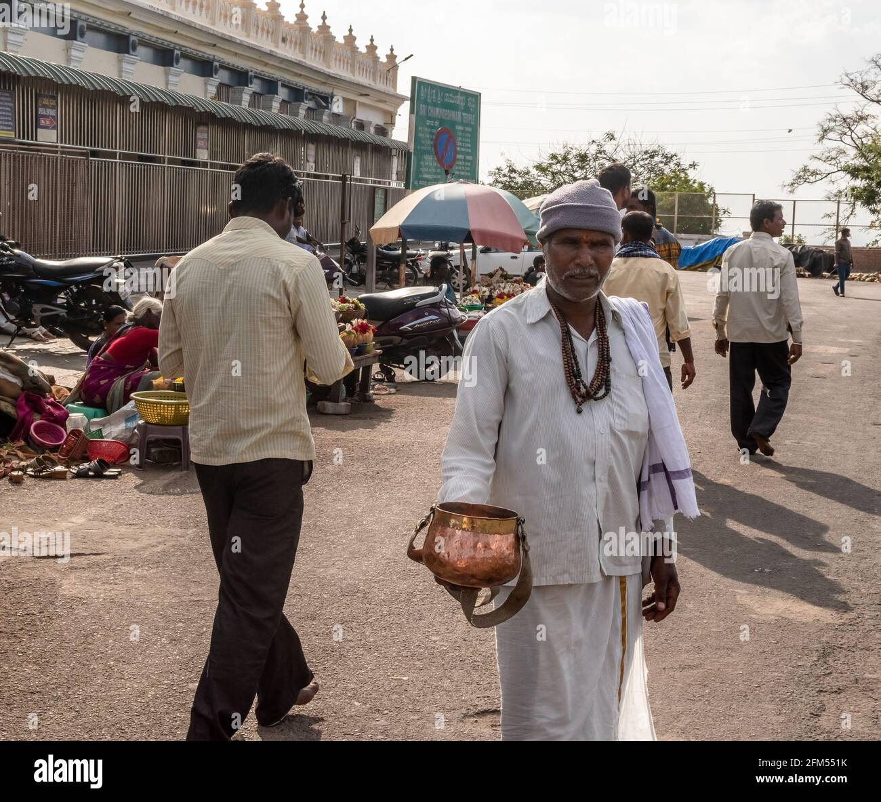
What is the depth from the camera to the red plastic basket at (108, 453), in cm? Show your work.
Edge pixels: (86, 448), (130, 455)
Actual size across the view ≈ 32.9 cm
Size in pixels = sqrt((130 - 86)^2 + (455 - 448)^2) = 45 px
Focal length ≈ 1140 px
Depth = focal length * actual size / size in pixels = 1140 * 32.9 / 45 = 833.5 cm
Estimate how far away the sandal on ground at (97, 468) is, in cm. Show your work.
Edge pixels: (73, 470), (121, 471)
Actual size across the view ≈ 34.2 cm
Size in pixels = sqrt((121 - 73)^2 + (471 - 470)^2) = 48 px
Depth = focal length * actual size / size in pixels = 1140 * 34.2 / 48 = 812.2 cm
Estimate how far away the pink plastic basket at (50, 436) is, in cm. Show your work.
Edge pixels: (28, 434), (67, 434)
Actual size across the view ≈ 29.4 cm
Size in pixels = 67 - 28 = 39 px
Depth = focal length * actual size / size in pixels = 1140 * 29.4 / 39 = 859.4 cm
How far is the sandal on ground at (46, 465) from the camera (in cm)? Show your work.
Edge pixels: (22, 468), (69, 470)
Actual size across the view ≈ 33.2 cm
Size in pixels = sqrt((69 - 22)^2 + (470 - 468)^2) = 47 px
Depth = focal length * actual size / size in pixels = 1140 * 33.2 / 47 = 805.3 cm
